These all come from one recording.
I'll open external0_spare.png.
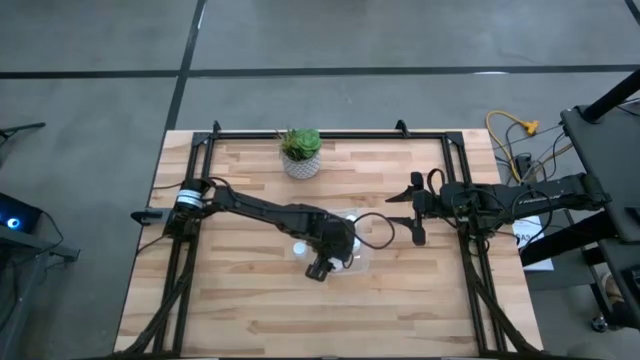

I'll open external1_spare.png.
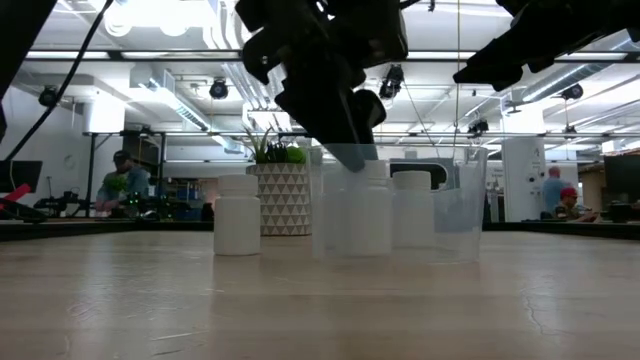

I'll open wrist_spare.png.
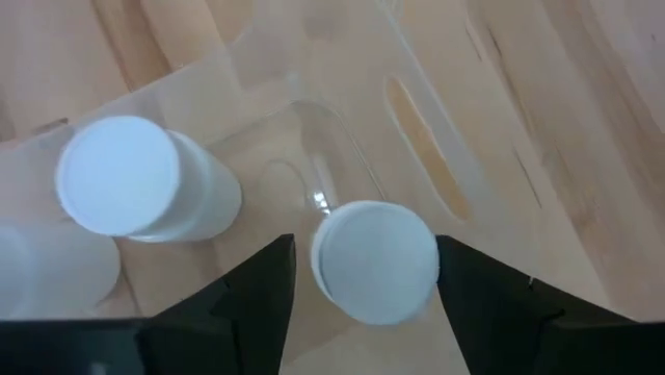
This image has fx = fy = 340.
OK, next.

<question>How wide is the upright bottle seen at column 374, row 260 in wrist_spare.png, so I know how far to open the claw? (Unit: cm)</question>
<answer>approximately 3.7 cm</answer>
